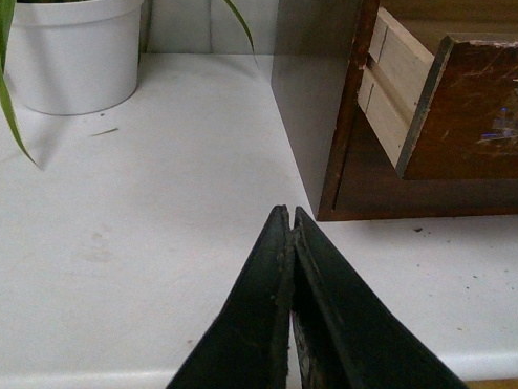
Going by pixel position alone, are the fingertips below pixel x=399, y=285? no
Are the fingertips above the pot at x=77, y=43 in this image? no
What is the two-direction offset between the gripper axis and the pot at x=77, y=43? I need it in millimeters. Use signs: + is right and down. [-172, +50]
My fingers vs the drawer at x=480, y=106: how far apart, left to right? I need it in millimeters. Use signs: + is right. +98
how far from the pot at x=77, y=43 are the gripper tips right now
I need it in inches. 14.6
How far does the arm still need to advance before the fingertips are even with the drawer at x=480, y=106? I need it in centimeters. 9.4
